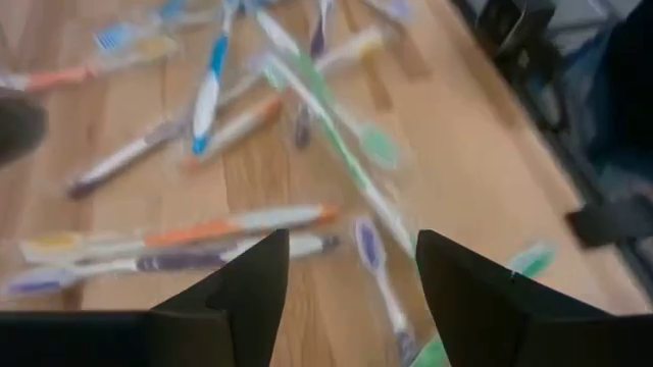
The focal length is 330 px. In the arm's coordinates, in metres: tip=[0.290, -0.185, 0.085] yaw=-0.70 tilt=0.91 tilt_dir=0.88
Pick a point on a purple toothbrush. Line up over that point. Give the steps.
Purple toothbrush: at (380, 275)
Spot straight below the gripper: (348, 305)
Gap right in the image ≈ 0.018 m
Gap up in the image ≈ 0.017 m
Image right, in the arm's axes = (cos(yaw), sin(yaw)) = (cos(-0.70), sin(-0.70)) = (0.765, -0.644)
Image up, in the arm's axes = (-sin(yaw), cos(yaw)) = (0.644, 0.765)
Move = gap right × image right + gap up × image up = 0.018 × (0.765, -0.644) + 0.017 × (0.644, 0.765) = (0.025, 0.001) m
Target = tip + move = (0.290, -0.185) + (0.025, 0.001) = (0.315, -0.184) m
Length of the move = √(0.025² + 0.001²) = 0.025 m
Lined up already (within 0.02 m)? 0.025 ≥ 0.02, so no
